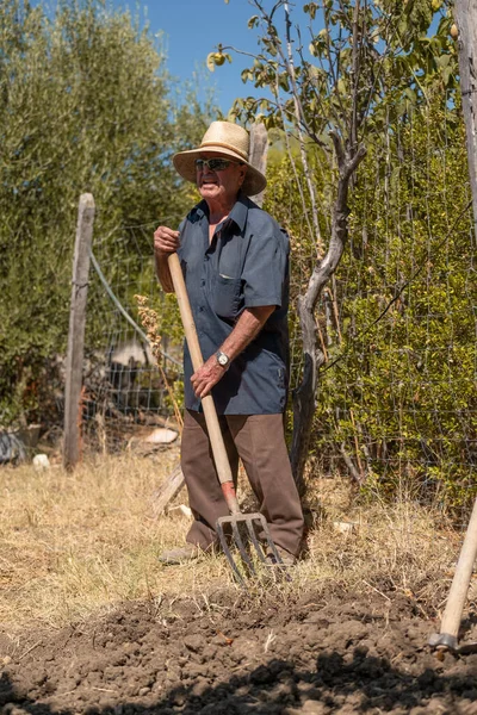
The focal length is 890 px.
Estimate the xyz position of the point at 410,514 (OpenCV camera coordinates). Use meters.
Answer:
(0.97, 0.88, 4.99)

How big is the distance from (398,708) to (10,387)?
24.0 ft

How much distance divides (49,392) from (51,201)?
7.08 feet

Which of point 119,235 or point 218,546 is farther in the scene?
point 119,235

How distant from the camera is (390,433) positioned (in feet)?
17.2

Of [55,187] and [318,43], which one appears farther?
[55,187]

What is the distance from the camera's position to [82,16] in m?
11.4

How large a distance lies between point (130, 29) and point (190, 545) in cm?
901

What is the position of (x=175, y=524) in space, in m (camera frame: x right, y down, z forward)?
(-0.40, 1.07, 5.64)

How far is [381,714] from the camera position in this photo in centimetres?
280

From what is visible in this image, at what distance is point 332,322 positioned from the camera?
5.79 m

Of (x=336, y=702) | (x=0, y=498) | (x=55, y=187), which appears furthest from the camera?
(x=55, y=187)

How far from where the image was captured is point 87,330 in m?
9.91

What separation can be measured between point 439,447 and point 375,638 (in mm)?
2034

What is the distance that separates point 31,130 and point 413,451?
640 centimetres

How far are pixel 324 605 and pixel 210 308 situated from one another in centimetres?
161

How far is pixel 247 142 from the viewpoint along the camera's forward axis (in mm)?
4715

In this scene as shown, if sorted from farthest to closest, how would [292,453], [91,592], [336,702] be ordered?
[292,453]
[91,592]
[336,702]

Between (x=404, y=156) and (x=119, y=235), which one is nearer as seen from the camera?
(x=404, y=156)

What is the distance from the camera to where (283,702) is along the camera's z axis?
2.99 m

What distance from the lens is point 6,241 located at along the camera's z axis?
373 inches

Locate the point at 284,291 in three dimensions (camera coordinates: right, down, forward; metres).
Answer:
(0.23, -0.34, 4.50)

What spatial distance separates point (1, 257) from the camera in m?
9.46
